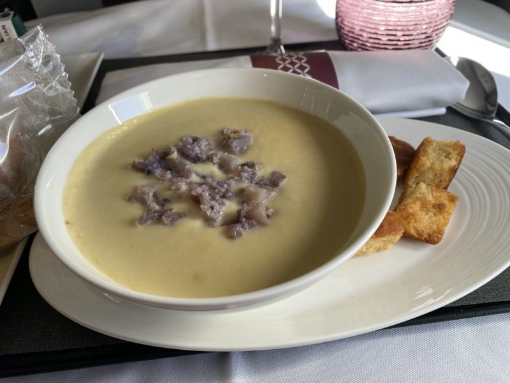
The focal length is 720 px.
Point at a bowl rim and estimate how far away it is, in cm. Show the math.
Position in the image: (212, 300)
Edge pixels: (39, 228), (393, 187)
Size in pixels = sqrt((393 - 39)^2 + (228 - 187)^2) = 356 px
Actual size ≈ 13.5 cm
Depth = focal length * actual size / size in pixels = 720 * 13.5 / 356 = 27.3 cm
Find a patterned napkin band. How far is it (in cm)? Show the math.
Position in the image: (300, 65)
Edge pixels: (250, 57), (335, 71)
Size in pixels = sqrt((335 - 250)^2 + (71 - 57)^2) = 86 px
Actual size ≈ 5.4 cm
Depth = focal length * actual size / size in pixels = 720 * 5.4 / 86 = 45.2 cm
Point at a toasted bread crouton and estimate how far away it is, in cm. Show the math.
Position in the image: (426, 212)
Edge pixels: (416, 238), (435, 186)
Size in pixels = sqrt((435 - 416)^2 + (238 - 186)^2) = 55 px
Actual size ≈ 2.5 cm
Depth = focal length * actual size / size in pixels = 720 * 2.5 / 55 = 32.7 cm
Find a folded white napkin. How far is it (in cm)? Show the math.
Position in the image: (340, 71)
Edge pixels: (108, 73), (467, 81)
Size in pixels = sqrt((467 - 108)^2 + (81 - 73)^2) = 359 px
Actual size ≈ 21.9 cm
Depth = focal length * actual size / size in pixels = 720 * 21.9 / 359 = 43.9 cm
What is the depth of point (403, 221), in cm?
32.6
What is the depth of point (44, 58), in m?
0.387
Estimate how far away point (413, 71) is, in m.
0.436
